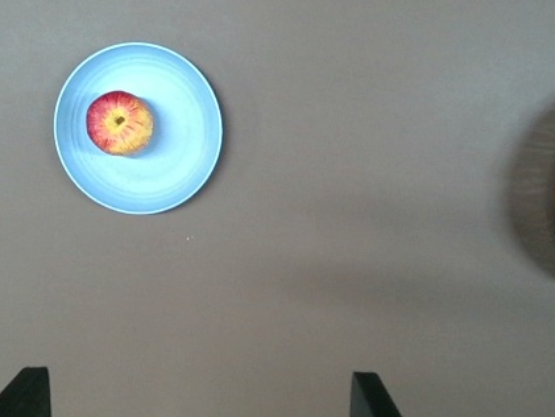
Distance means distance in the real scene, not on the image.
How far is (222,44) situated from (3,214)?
35.0cm

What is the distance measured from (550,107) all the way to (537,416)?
0.398 m

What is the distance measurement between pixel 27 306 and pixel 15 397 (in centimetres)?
59.0

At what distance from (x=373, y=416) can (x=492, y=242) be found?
58.2 cm

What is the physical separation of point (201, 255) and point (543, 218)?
0.426 metres

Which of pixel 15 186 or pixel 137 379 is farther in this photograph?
pixel 137 379

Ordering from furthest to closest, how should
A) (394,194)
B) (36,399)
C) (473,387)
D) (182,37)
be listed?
(473,387) → (394,194) → (182,37) → (36,399)

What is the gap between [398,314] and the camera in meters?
0.666

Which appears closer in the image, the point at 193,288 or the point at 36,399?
the point at 36,399

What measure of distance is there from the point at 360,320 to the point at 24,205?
0.454m

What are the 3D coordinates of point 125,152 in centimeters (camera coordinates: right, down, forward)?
(-17.0, -6.3, 56.0)

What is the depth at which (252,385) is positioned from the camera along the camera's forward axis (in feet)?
2.215

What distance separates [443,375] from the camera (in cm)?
68.2

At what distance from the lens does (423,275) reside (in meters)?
0.659

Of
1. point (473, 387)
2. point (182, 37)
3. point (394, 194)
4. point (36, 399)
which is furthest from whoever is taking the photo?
point (473, 387)

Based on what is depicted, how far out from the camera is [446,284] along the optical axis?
2.173 feet

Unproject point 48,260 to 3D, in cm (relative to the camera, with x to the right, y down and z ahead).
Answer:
(-29.7, 6.7, 63.7)

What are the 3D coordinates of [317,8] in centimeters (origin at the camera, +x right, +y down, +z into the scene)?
(4.5, -23.3, 60.1)

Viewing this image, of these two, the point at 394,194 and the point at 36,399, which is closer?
the point at 36,399

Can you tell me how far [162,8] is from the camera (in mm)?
592

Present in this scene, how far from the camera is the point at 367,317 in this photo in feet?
2.182

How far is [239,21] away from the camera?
0.599 m

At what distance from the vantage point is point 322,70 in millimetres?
613
